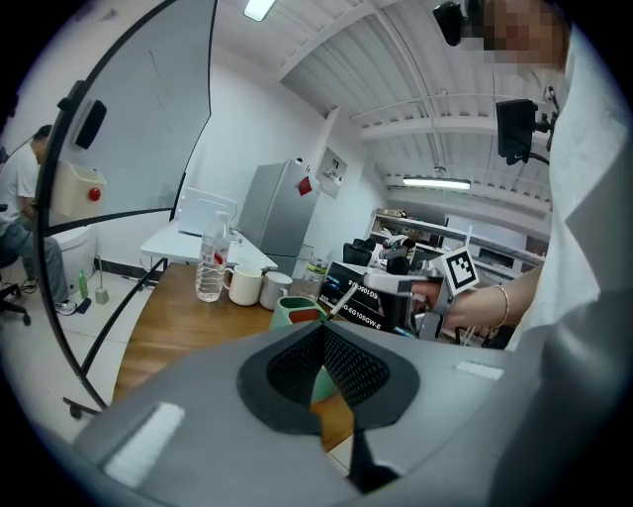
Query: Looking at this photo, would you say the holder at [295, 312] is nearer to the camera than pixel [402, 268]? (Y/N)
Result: Y.
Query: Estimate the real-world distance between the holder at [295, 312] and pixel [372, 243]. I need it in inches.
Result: Approx. 88.2 inches.
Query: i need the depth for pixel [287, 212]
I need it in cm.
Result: Approx. 128.6 centimeters.
